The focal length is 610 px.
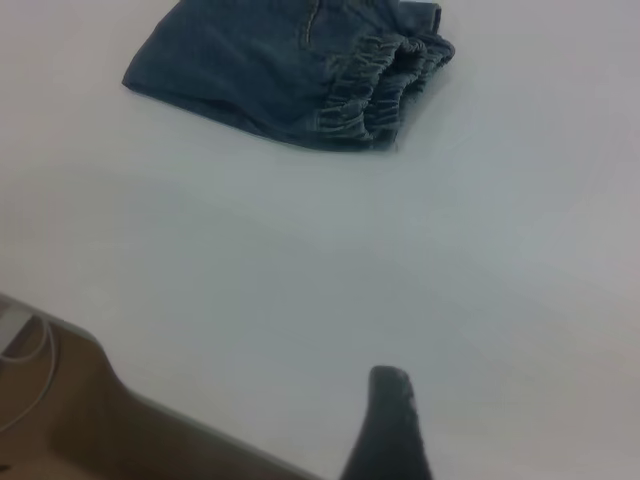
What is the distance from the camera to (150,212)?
504mm

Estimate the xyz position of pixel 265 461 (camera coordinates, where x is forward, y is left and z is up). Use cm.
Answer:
(40.1, 3.2, -14.2)

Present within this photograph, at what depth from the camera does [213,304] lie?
456mm

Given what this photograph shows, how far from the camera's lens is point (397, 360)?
43.1 centimetres

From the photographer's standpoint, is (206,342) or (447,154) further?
(447,154)

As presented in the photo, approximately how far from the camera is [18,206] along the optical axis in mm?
510

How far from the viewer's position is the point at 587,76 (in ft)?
1.939

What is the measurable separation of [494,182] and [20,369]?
1.178 m

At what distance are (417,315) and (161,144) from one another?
0.894ft

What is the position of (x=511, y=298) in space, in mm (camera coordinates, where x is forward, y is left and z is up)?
(459, -148, -40)

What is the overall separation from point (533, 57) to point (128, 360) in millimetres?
472

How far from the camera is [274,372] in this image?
0.427m

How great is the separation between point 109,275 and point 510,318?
30.5 cm

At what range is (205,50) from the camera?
0.570 m

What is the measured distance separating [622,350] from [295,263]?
24.5 centimetres

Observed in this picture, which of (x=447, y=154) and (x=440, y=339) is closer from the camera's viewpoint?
(x=440, y=339)

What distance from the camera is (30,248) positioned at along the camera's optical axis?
0.488 metres

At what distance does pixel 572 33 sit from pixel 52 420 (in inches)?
46.76

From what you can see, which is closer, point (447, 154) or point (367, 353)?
point (367, 353)

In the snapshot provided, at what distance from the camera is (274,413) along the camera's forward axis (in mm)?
411

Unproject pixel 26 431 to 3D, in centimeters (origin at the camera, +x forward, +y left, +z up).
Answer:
(127.0, 59.6, -38.5)
